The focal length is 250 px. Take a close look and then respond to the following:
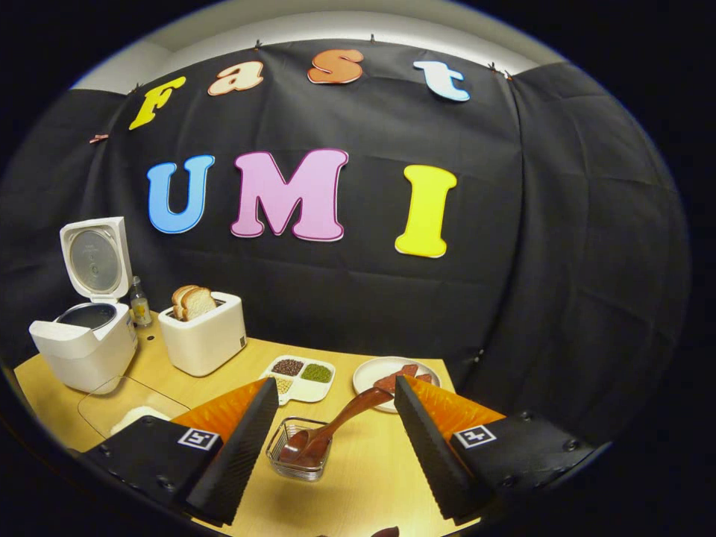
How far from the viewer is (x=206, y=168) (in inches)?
24.69

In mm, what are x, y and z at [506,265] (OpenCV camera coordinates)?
(499, -16, 692)

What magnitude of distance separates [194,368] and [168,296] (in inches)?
19.45

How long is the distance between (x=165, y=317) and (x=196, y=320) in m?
0.082

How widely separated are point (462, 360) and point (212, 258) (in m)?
0.966

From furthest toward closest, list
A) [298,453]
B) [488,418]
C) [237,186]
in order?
[237,186]
[298,453]
[488,418]

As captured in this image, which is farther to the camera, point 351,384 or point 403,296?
point 403,296

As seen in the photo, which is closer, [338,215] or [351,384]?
[351,384]

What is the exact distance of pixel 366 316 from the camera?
72.4 centimetres

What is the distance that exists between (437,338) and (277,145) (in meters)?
0.868

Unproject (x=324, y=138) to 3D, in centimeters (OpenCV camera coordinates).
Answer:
(-9.1, -44.4, 61.8)

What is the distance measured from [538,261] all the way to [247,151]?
0.987 metres

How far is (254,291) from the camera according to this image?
0.712 meters

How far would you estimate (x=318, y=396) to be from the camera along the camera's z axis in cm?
41.3

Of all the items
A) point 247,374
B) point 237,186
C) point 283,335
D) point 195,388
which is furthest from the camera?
point 283,335

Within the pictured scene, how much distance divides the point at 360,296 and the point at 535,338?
572 millimetres

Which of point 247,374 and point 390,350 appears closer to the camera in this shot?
point 247,374

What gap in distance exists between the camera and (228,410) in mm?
86

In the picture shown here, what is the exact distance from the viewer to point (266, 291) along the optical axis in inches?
28.02

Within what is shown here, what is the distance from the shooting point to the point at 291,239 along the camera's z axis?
2.229 feet

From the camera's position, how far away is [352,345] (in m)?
0.744

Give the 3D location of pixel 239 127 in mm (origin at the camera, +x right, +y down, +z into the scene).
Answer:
(-380, -543, 601)

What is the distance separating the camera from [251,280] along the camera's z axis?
0.705 meters
